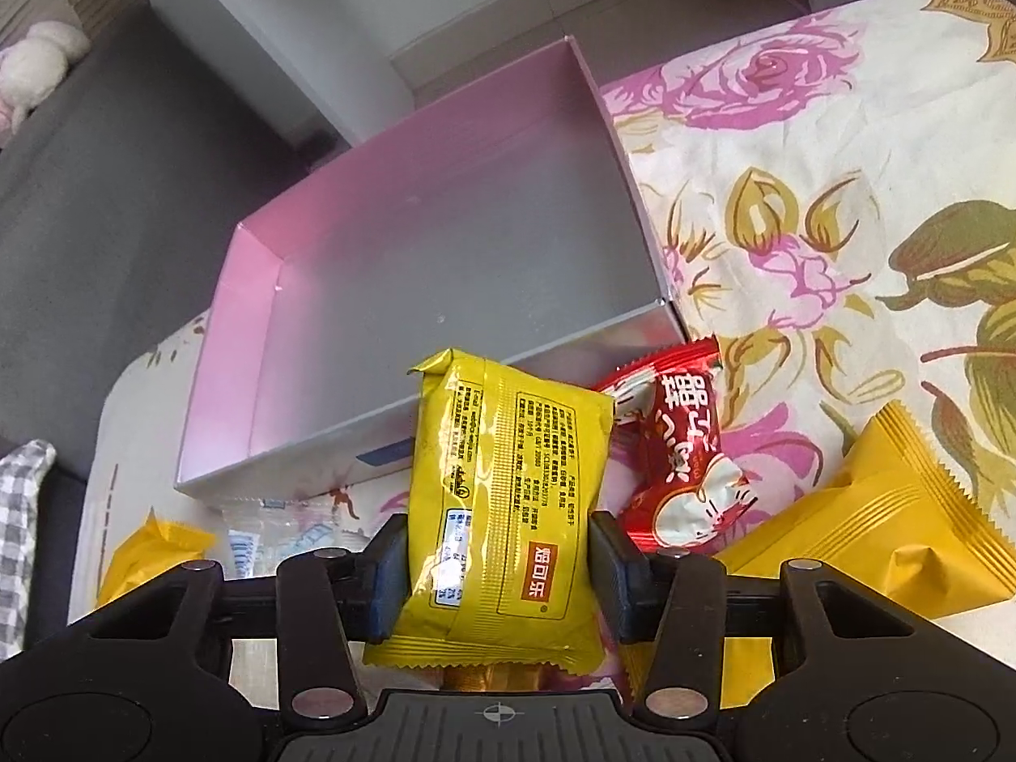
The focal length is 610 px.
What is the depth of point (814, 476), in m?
0.178
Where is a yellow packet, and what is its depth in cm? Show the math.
Pixel: (511, 451)
Edges: (483, 665), (496, 362)
Size in pixels = √((496 − 483)² + (665 − 362)²) = 303 px
True size ≈ 6.5 cm
Distance from the camera = focal length × true size ÷ size in pixels = 610 × 6.5 ÷ 303 = 13.1 cm
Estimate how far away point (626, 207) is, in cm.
26.8
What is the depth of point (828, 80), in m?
0.250
